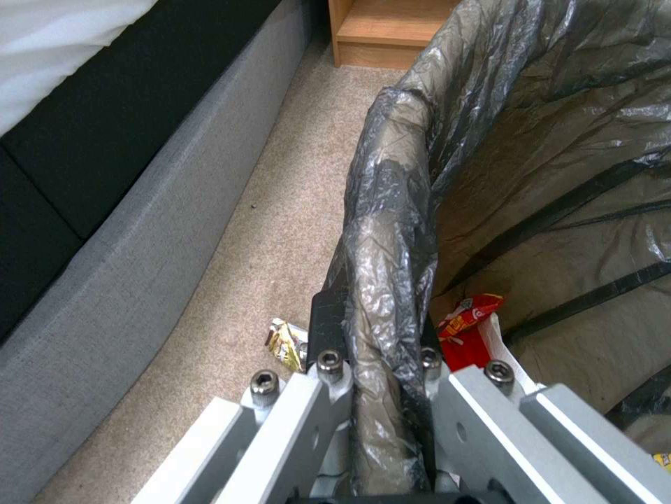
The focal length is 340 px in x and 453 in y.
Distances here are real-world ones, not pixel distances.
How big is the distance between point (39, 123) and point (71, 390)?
0.255 m

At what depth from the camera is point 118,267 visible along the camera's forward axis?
463 mm

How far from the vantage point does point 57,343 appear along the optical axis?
41.9 cm

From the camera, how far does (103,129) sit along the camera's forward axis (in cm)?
44.8

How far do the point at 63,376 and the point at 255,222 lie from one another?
0.353m

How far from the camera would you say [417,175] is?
129 millimetres

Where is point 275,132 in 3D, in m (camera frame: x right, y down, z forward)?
(-0.145, -0.213, 0.821)

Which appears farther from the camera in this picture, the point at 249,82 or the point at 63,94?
the point at 249,82

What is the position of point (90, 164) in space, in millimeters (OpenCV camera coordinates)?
(-319, -85, 444)

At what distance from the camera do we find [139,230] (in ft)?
1.580

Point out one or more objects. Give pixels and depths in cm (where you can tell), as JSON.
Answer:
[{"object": "red wrapper", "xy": [467, 317]}, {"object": "carpet", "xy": [272, 231], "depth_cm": 67.0}, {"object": "small crumpled gold wrapper", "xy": [286, 342], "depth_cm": 50.0}, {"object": "trash bin", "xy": [559, 175]}]

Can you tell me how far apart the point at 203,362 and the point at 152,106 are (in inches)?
11.87

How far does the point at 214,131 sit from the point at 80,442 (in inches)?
16.17

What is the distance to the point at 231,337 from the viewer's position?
0.564 metres

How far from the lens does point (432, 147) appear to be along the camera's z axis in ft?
0.518

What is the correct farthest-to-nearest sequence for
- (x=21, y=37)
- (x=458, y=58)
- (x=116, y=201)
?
(x=116, y=201), (x=21, y=37), (x=458, y=58)

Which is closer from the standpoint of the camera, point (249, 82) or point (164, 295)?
point (164, 295)

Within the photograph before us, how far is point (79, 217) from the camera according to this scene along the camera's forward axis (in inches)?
17.51
